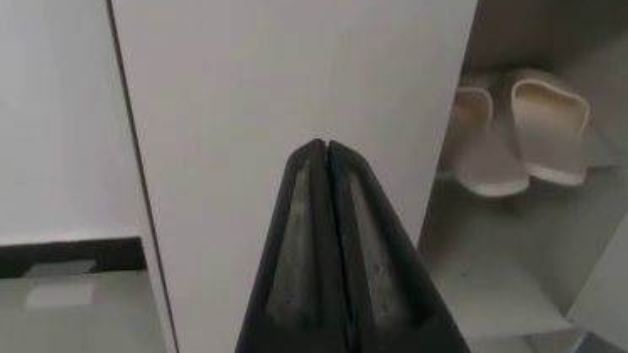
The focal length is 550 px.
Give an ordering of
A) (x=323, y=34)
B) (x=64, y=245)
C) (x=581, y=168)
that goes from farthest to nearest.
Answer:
(x=64, y=245)
(x=581, y=168)
(x=323, y=34)

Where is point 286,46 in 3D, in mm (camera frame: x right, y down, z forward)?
(-21, -92, 391)

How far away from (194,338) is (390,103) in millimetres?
333

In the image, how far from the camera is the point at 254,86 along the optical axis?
0.406m

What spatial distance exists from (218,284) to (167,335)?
0.084 metres

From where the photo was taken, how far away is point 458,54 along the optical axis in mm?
419

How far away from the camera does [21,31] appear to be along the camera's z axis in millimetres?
595

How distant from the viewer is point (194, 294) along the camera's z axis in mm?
540

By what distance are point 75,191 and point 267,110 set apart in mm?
441

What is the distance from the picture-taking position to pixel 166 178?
0.442 meters

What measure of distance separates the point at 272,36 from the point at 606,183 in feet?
1.413

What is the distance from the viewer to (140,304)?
2.592ft

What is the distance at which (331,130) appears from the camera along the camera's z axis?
0.441 meters

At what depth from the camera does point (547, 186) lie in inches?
28.33

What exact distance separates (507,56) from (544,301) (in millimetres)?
317

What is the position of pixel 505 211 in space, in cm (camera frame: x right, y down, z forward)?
(27.5, 5.1, 81.1)

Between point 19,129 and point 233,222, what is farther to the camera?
point 19,129

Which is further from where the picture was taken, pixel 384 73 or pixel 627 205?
pixel 627 205

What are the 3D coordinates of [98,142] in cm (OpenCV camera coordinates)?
(-28.1, -4.4, 70.2)

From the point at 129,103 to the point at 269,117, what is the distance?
10.5cm

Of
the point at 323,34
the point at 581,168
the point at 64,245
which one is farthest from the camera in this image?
the point at 64,245

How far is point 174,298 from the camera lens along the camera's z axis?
0.537 m

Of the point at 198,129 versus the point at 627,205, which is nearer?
the point at 198,129
